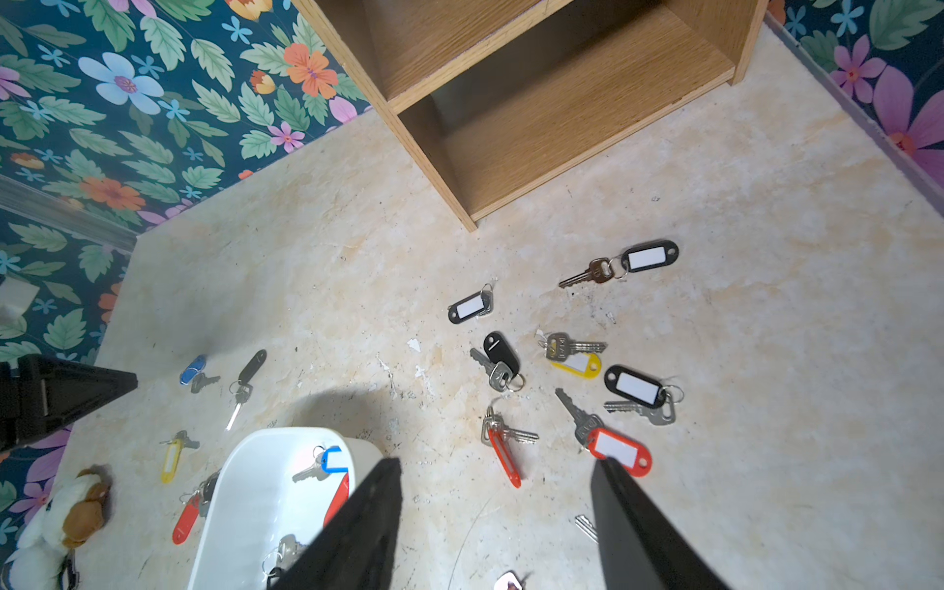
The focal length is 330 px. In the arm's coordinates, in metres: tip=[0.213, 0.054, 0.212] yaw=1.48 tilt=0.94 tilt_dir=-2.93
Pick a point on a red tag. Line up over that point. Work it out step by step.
Red tag: pixel (604, 443)
Spot straight below the gripper: (582, 457)
Offset right in the image: about 0.019 m
Offset up in the image: about 0.010 m
Image right, in the arm's axes = (cos(yaw), sin(yaw)) = (cos(1.48), sin(1.48)) = (0.091, 0.996)
Image up, in the arm's axes = (-sin(yaw), cos(yaw)) = (-0.996, 0.091)
Move = offset right * image right + offset up * image up = 0.019 * (0.091, 0.996) + 0.010 * (-0.996, 0.091) = (-0.008, 0.020) m
Goal = tip + move = (0.213, 0.054) + (-0.008, 0.020) = (0.205, 0.074) m
Distance to move = sqrt((-0.008)^2 + 0.020^2) = 0.022 m
Lined up before moving (within 0.02 m)? 0.022 >= 0.02, so no
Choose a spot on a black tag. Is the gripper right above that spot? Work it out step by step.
Black tag: pixel (634, 386)
Spot straight below the gripper: (582, 457)
Offset right in the image: about 0.048 m
Offset up in the image: about 0.051 m
Image right, in the arm's axes = (cos(yaw), sin(yaw)) = (cos(1.48), sin(1.48)) = (0.091, 0.996)
Image up, in the arm's axes = (-sin(yaw), cos(yaw)) = (-0.996, 0.091)
Move = offset right * image right + offset up * image up = 0.048 * (0.091, 0.996) + 0.051 * (-0.996, 0.091) = (-0.046, 0.052) m
Goal = tip + move = (0.213, 0.054) + (-0.046, 0.052) = (0.167, 0.106) m
Distance to move = sqrt((-0.046)^2 + 0.052^2) = 0.069 m
Lined up (within 0.02 m)? 0.069 >= 0.02, so no
